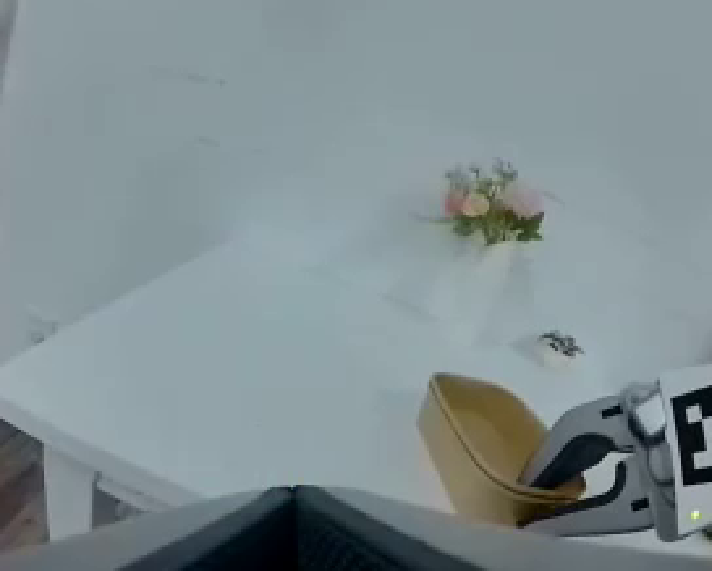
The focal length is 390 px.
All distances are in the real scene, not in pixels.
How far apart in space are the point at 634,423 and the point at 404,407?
0.781ft

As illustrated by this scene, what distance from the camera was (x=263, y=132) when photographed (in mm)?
720

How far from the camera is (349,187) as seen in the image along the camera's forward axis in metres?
0.748

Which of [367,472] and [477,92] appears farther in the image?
[477,92]

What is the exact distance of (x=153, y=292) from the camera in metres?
0.444

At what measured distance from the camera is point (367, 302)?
2.402 ft

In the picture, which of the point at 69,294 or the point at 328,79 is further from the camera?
the point at 69,294

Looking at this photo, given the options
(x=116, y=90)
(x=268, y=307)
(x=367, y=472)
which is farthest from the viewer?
(x=116, y=90)

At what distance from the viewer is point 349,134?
72.2 cm

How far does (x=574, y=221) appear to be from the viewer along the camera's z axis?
2.492 feet

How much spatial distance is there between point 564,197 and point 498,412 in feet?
1.715

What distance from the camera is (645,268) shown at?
0.783 metres

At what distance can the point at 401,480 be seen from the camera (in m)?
0.309

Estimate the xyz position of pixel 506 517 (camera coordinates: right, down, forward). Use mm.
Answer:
(120, 175, 272)

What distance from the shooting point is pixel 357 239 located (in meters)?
0.775

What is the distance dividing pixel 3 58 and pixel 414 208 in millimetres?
1034

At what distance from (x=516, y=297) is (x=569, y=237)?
16.1 cm

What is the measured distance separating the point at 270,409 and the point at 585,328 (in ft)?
2.480

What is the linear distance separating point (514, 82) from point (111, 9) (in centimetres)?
83.4

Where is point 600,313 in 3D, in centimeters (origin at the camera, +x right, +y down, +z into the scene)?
(53.5, 5.6, 81.0)

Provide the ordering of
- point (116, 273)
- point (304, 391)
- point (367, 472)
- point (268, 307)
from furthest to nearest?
point (116, 273) → point (268, 307) → point (304, 391) → point (367, 472)

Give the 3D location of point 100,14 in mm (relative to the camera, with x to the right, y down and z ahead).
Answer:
(-524, -595, 643)

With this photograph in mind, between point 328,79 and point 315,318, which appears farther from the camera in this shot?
point 328,79
